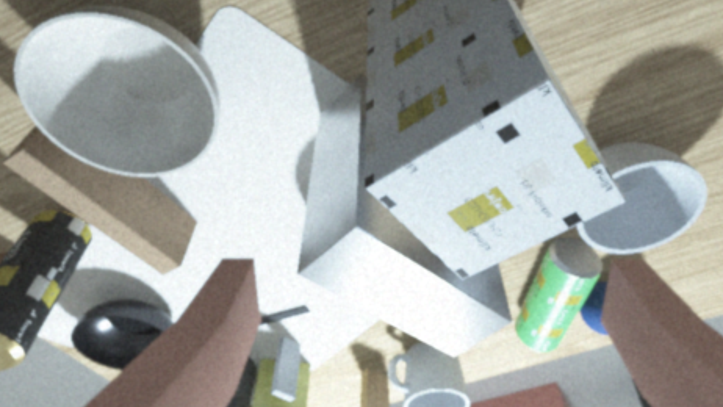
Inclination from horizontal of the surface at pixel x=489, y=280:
90°
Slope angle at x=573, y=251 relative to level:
90°
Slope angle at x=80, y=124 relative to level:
66°
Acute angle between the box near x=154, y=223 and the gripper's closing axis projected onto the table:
58°
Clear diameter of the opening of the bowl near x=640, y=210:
9.8 centimetres
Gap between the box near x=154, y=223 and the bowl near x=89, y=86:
2.5 centimetres
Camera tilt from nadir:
43°
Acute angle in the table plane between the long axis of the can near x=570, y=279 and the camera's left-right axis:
85°
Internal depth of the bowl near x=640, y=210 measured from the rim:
5.2 centimetres
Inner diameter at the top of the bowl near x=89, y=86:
12.3 centimetres
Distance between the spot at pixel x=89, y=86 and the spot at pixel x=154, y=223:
12.6 centimetres
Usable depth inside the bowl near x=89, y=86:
5.2 centimetres
